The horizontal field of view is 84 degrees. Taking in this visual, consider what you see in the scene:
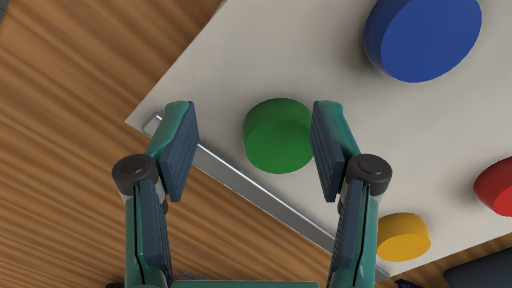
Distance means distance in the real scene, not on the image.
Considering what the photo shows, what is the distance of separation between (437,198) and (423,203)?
0.42 inches

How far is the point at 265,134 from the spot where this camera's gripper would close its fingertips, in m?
0.026

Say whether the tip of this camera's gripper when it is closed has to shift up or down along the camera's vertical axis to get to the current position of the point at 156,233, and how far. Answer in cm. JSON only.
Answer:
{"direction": "down", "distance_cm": 3.1}

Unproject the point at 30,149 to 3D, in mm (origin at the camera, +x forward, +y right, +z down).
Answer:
(271, -215, 5)

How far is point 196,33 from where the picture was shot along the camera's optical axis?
7.92 inches

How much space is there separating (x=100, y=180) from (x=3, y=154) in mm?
90

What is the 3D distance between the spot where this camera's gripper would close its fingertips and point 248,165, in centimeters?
6.8

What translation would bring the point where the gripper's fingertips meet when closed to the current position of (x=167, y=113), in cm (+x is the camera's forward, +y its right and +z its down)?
(-0.7, -3.9, -0.9)

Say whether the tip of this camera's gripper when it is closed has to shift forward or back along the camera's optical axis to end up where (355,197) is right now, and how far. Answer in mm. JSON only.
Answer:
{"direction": "back", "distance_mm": 47}

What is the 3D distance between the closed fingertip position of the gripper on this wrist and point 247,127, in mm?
30

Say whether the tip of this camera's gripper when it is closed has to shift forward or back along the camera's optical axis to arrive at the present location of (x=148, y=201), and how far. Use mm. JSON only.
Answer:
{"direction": "back", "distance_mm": 47}

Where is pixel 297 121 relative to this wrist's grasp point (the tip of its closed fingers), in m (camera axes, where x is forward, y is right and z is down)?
(0.020, 0.024, -0.008)

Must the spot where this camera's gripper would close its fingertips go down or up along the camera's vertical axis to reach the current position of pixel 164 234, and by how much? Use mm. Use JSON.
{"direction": "down", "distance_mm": 35}

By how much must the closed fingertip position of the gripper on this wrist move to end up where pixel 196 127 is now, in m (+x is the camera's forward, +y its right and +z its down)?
(0.007, -0.029, -0.004)

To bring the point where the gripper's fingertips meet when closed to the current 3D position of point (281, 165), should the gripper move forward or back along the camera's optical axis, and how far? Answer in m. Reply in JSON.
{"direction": "forward", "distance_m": 0.040}

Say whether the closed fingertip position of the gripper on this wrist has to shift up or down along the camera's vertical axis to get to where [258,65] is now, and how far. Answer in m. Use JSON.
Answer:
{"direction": "up", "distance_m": 0.038}

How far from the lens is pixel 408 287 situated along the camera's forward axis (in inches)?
16.45

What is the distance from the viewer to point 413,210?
230 millimetres

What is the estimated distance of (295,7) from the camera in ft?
0.446

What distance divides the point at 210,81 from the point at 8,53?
6.69 inches
